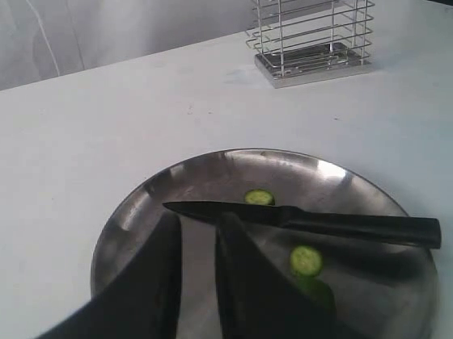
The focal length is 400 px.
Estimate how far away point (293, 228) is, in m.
0.325
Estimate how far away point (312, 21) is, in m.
0.864
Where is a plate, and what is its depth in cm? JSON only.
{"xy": [203, 158], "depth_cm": 42.1}
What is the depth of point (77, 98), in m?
0.633
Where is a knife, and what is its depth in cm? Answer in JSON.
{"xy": [323, 224], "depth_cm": 31.0}
